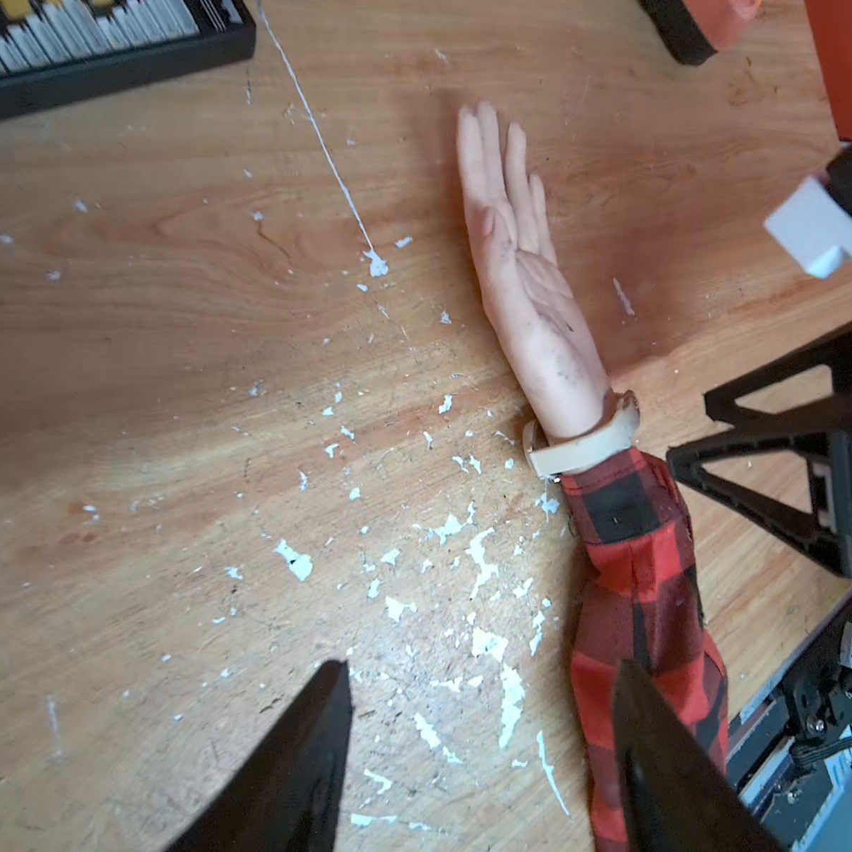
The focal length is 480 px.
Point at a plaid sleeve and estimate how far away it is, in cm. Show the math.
Pixel: (642, 619)
Opposite edges: (571, 658), (710, 638)
Span in the image = √((710 − 571)² + (658 − 638)²) = 140 px
True span ≈ 7.4 cm
Depth = focal length × true span ÷ span in the image = 480 × 7.4 ÷ 140 = 25.4 cm
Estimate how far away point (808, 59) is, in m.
0.49
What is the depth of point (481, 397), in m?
0.27
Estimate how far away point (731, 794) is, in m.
0.06
